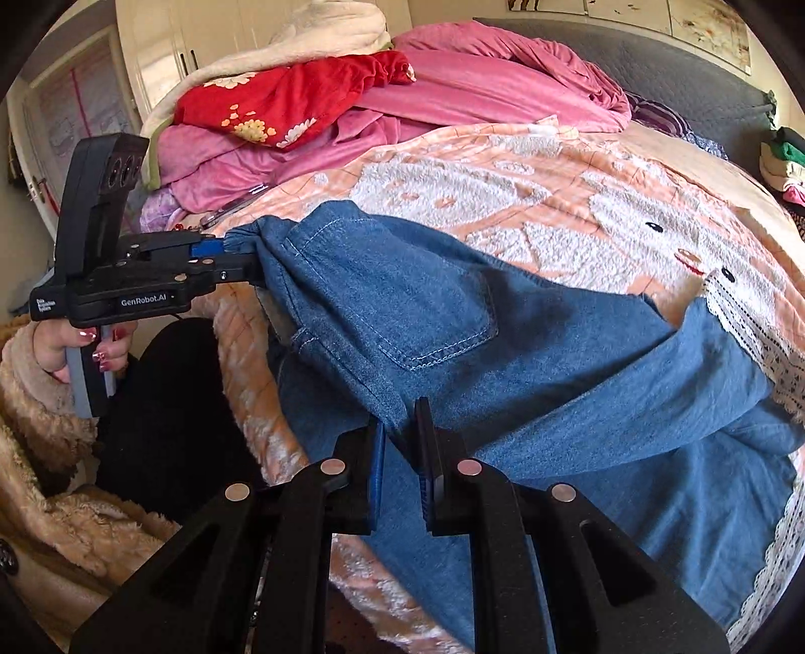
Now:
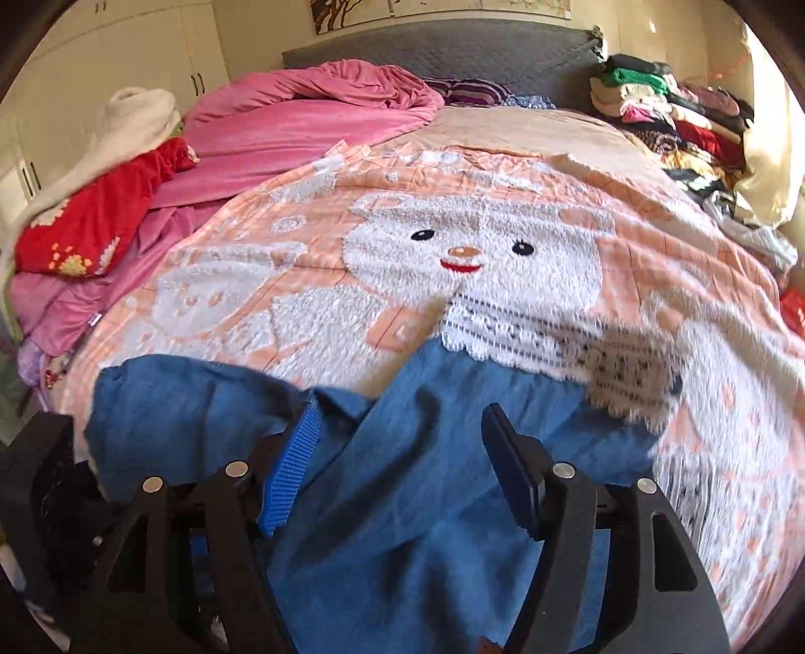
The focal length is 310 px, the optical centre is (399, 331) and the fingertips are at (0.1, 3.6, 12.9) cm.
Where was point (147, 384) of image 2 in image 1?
[398, 238]
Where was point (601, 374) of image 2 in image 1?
[780, 385]
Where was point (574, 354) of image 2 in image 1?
[770, 360]
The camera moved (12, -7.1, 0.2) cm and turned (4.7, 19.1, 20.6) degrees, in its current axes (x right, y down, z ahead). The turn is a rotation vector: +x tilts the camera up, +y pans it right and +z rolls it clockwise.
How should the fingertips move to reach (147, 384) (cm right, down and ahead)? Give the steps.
Match in image 1: (398, 238)
Lens distortion: too large to triangulate
Depth by eye ~ 19.7 cm
Right of the camera ~ -21.6 cm
Down from the camera ~ 4.5 cm
From the fingertips = (right, down, depth) - fingertips = (-21.6, 4.5, 19.7) - (0.1, 3.6, 12.9) = (-21.7, 0.9, 6.8) cm
Between the fingers? no
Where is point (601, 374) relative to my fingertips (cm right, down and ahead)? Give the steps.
Match in image 1: (780, 385)
Lens distortion: too large to triangulate
Depth by eye ~ 18.2 cm
Right of the camera ~ 14.2 cm
Down from the camera ~ 3.0 cm
From the fingertips = (right, down, depth) - fingertips = (14.2, 3.0, 18.2) - (0.1, 3.6, 12.9) = (14.1, -0.6, 5.3) cm
Between the fingers? no
